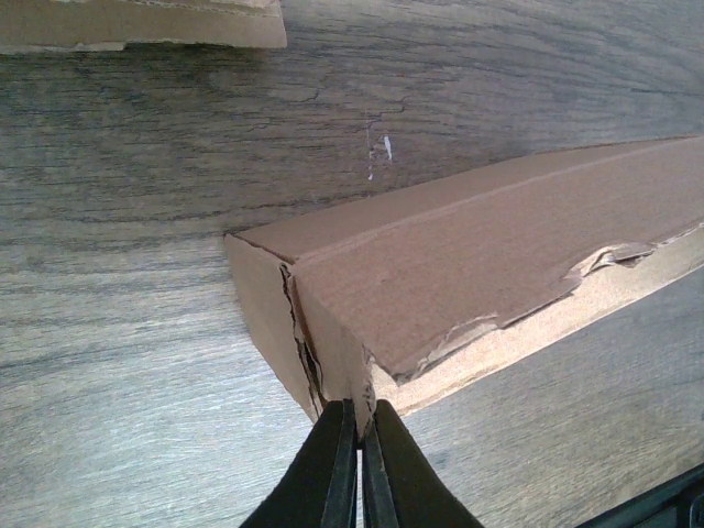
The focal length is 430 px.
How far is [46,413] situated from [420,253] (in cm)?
15.7

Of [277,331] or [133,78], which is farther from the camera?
[133,78]

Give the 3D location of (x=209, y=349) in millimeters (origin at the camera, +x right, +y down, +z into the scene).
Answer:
(-63, 35, 185)

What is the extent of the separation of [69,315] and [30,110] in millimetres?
75

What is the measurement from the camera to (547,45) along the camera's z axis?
9.75 inches

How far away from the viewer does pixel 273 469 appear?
0.666 feet

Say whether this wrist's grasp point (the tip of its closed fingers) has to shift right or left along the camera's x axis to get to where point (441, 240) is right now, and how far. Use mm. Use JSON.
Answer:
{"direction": "right", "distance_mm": 21}

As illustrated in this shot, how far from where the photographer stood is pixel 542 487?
0.284 metres

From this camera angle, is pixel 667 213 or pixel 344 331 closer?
pixel 344 331

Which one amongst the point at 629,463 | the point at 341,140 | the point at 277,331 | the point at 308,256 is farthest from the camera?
the point at 629,463

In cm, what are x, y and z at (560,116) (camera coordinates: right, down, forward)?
(12.3, -9.1, 25.7)

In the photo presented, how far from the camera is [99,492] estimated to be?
172mm

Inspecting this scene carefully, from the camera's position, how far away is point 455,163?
22.9 centimetres

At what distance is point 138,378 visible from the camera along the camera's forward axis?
174mm

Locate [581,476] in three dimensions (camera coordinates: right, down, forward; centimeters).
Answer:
(15.8, 14.7, 30.0)

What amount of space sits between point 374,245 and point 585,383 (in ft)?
0.826

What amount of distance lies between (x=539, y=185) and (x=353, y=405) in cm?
9.3

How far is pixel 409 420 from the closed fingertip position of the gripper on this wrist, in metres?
0.149

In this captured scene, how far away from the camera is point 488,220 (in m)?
0.117

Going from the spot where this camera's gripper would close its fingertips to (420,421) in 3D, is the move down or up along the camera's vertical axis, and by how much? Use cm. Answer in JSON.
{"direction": "down", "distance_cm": 5.0}

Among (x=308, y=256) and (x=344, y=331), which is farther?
(x=308, y=256)

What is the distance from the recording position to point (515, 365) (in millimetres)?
261

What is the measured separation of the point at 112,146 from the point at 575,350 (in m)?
0.285

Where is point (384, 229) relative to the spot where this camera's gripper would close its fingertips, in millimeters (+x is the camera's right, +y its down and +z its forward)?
(7, -45, 23)

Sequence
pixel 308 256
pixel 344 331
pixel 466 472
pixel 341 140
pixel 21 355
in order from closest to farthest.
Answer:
pixel 344 331, pixel 308 256, pixel 21 355, pixel 341 140, pixel 466 472

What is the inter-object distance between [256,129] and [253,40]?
35 mm

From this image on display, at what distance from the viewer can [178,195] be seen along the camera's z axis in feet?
0.571
